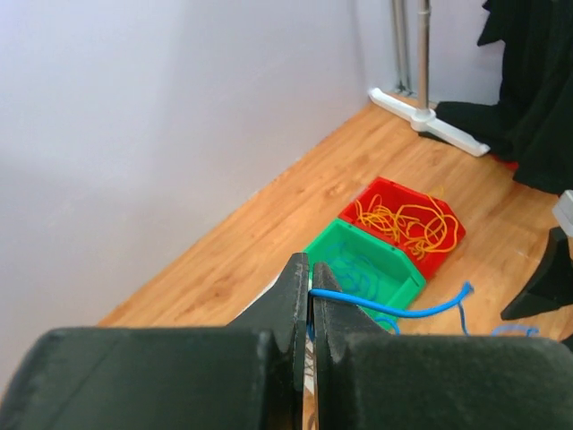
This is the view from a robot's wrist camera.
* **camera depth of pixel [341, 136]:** 95.3cm
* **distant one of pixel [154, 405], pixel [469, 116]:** pixel [469, 116]
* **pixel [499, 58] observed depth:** 81.7cm
